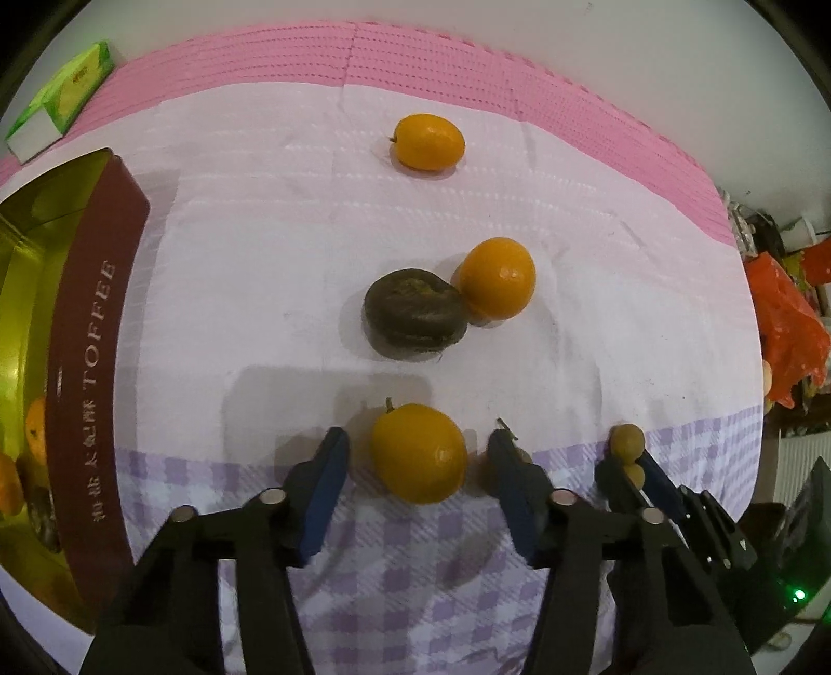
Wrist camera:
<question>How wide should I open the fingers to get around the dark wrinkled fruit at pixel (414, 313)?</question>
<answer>~4.1 centimeters</answer>
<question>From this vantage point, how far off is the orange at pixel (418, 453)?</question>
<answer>~10.9 centimeters</answer>
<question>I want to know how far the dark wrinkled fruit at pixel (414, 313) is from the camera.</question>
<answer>~11.8 centimeters</answer>
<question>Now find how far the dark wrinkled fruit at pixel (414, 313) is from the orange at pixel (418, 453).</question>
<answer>~5.1 centimeters</answer>
